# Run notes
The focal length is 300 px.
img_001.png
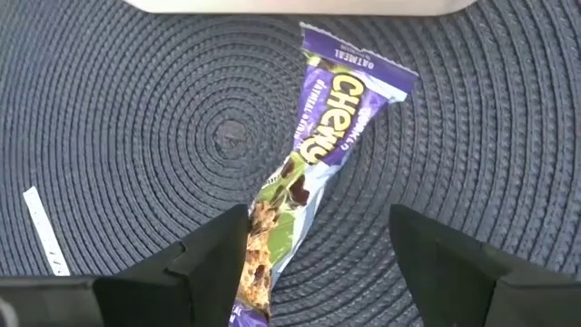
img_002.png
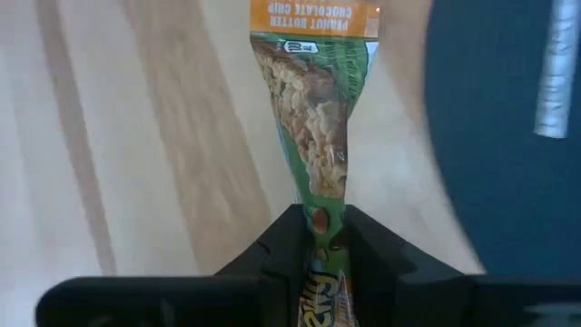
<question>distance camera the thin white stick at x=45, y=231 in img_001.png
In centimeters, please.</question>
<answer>16.8</answer>
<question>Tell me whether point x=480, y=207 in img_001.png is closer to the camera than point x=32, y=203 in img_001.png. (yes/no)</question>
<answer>Yes</answer>
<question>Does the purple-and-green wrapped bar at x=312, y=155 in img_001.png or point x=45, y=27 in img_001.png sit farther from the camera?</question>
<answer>point x=45, y=27 in img_001.png</answer>
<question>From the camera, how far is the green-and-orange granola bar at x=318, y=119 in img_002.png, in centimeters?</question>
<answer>8.7</answer>
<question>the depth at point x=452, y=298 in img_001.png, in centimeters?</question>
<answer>7.1</answer>
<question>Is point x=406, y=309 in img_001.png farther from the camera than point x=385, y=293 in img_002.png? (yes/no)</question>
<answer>Yes</answer>
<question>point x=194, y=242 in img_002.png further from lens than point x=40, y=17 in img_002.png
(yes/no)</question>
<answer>No</answer>
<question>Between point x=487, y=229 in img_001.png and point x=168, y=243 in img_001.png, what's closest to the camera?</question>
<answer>point x=487, y=229 in img_001.png</answer>
